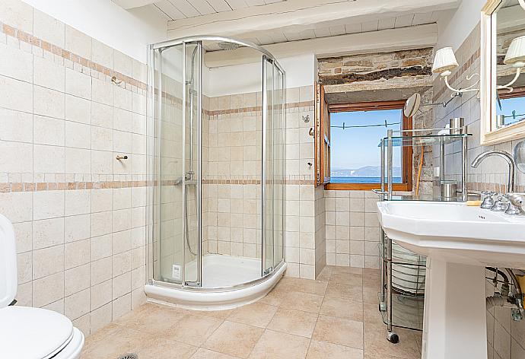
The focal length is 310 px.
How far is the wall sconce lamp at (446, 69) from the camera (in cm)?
188.2
